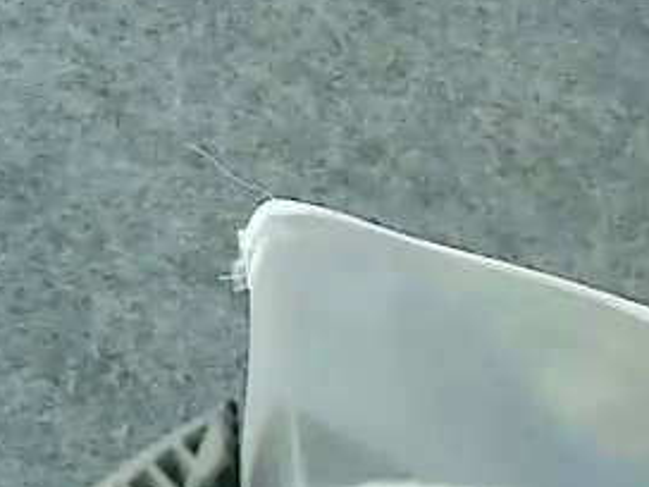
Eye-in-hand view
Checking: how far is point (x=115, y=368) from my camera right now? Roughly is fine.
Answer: 273 millimeters
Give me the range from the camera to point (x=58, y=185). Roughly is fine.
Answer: 295 millimeters
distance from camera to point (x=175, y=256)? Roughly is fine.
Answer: 287 millimeters
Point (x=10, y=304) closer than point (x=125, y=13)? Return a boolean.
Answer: true
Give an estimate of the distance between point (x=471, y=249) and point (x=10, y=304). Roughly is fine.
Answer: 123 millimeters
